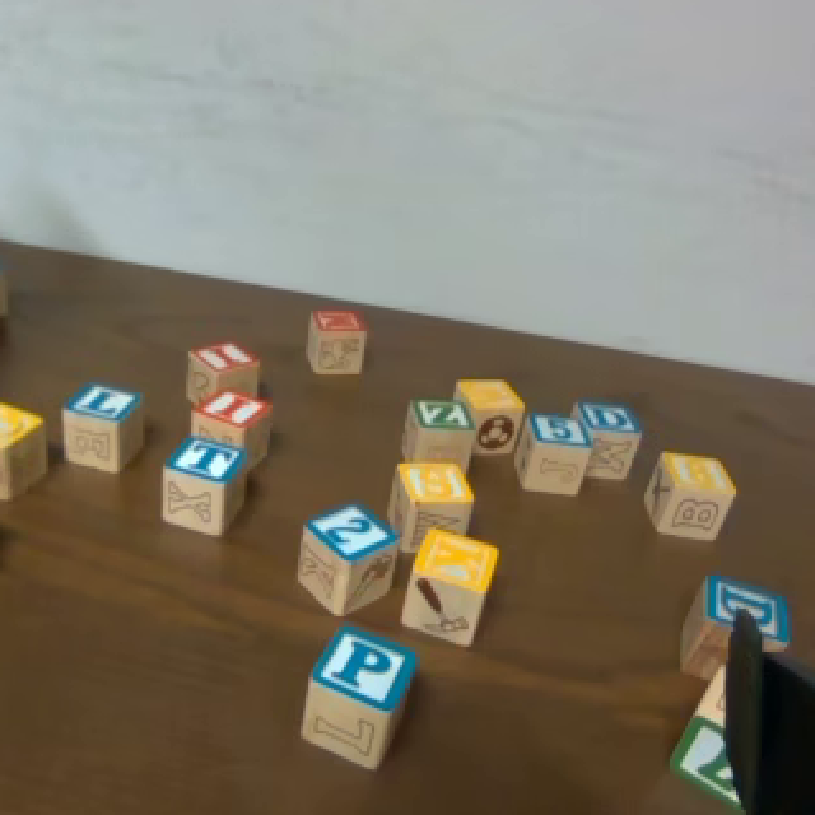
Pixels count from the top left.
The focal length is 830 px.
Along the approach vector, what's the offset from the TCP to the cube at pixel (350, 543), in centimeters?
Roughly 21.4 cm.
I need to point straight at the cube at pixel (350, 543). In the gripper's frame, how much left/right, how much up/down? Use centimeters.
Move 1.6 cm right and 10.5 cm down.
